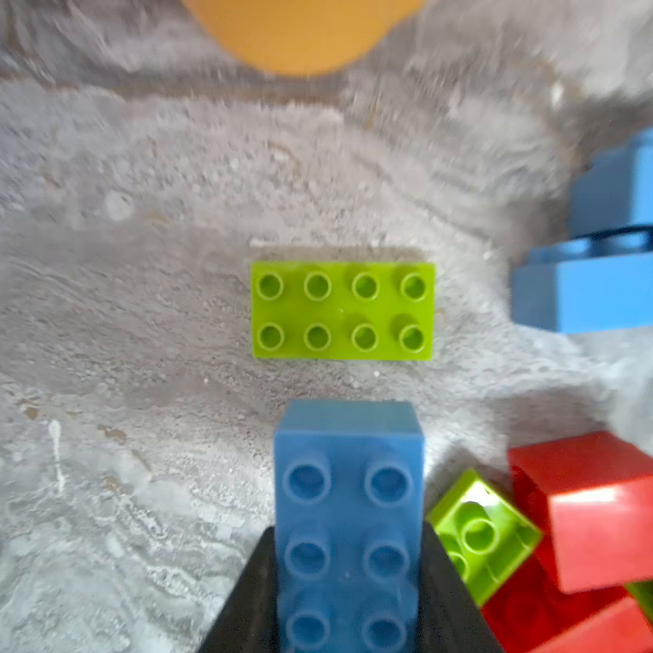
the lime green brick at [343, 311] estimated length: 6.2 cm
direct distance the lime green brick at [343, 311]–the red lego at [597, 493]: 9.4 cm
